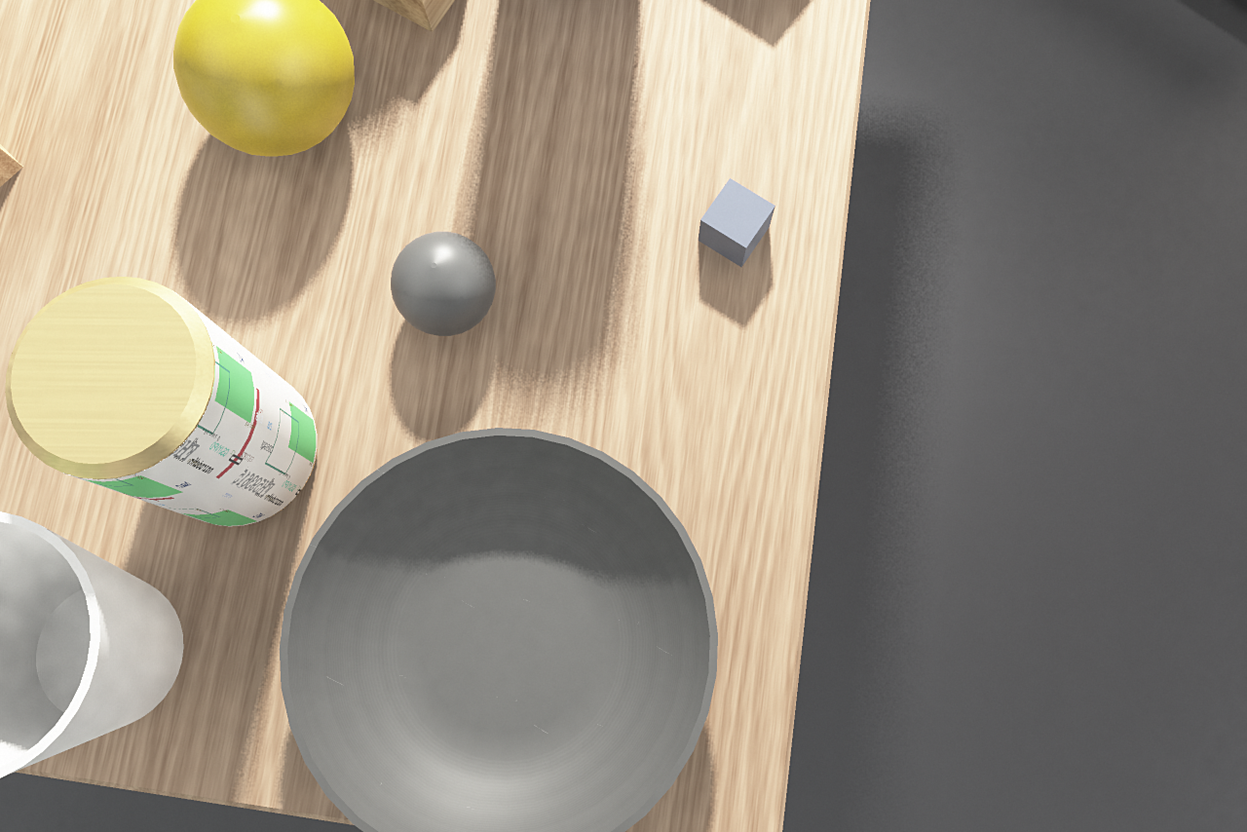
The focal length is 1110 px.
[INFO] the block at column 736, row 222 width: 25 mm
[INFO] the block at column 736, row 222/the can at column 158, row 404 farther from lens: the block
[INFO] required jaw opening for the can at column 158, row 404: 65 mm
